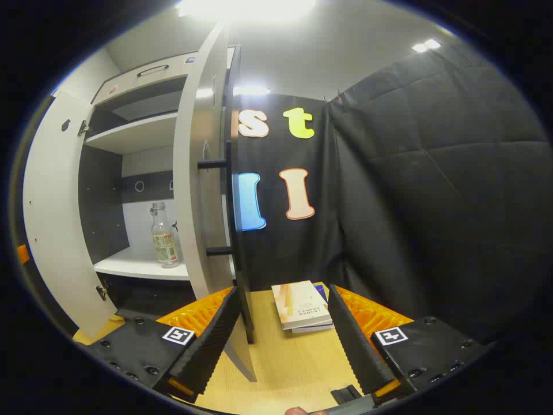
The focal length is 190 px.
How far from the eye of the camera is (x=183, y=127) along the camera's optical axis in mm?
123

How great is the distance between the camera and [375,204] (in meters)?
0.81

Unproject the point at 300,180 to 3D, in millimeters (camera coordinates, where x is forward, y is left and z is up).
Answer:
(1042, -140, 176)

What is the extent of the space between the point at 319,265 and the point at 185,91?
3.593 feet

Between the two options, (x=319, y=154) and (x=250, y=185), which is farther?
(x=319, y=154)

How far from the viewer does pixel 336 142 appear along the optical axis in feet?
3.65

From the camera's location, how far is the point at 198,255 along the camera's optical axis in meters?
0.14

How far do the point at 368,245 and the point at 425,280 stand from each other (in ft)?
1.23

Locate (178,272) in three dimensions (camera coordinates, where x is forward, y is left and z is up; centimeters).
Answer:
(41.6, 26.8, -19.7)

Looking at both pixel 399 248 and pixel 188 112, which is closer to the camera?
pixel 188 112

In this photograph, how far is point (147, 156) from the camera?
26.19 inches

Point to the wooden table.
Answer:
(284,363)

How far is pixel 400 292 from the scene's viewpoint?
0.60 meters

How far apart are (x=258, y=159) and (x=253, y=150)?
7.1 cm

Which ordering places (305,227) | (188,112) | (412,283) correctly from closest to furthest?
1. (188,112)
2. (412,283)
3. (305,227)

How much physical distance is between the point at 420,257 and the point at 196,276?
77.8 cm

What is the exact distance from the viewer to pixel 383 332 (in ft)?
0.19

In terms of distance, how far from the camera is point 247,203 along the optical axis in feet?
2.83

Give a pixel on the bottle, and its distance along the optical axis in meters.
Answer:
(163,234), 0.426 meters
